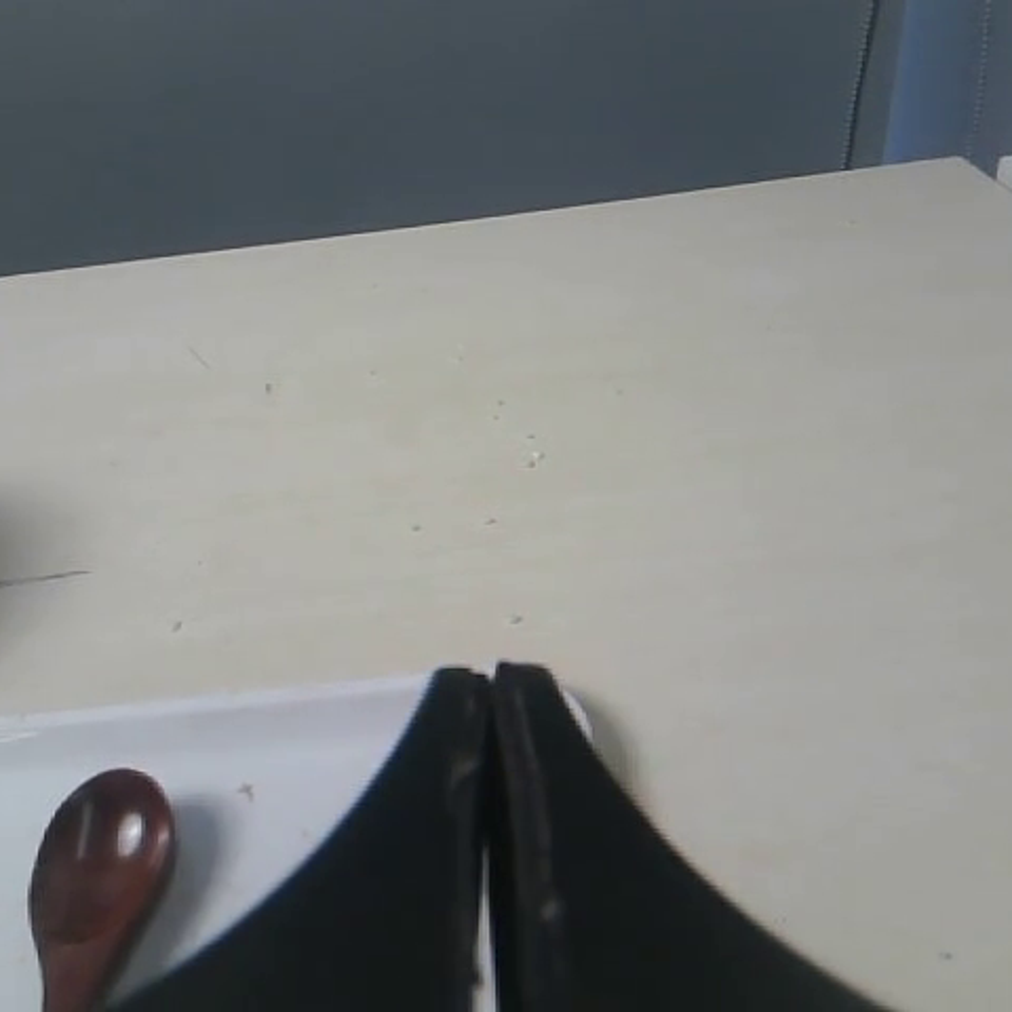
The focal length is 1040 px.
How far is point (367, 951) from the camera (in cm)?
6.5
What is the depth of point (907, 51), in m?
0.934
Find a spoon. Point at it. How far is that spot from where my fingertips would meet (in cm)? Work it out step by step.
Where the fingertips would meet: pixel (494, 738), depth ≈ 12.0 cm
Spoon: pixel (106, 854), depth ≈ 29.6 cm
Forward = object depth − fingertip depth = 29.6 − 12.0 = 17.6 cm
Right of the fingertips ≈ -11.0 cm
Down from the fingertips ≈ 7.9 cm
Straight-line distance = √(forward² + right² + down²) = √(17.6² + (-11.0)² + 7.9²) = 22.2 cm
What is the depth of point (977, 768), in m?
0.307
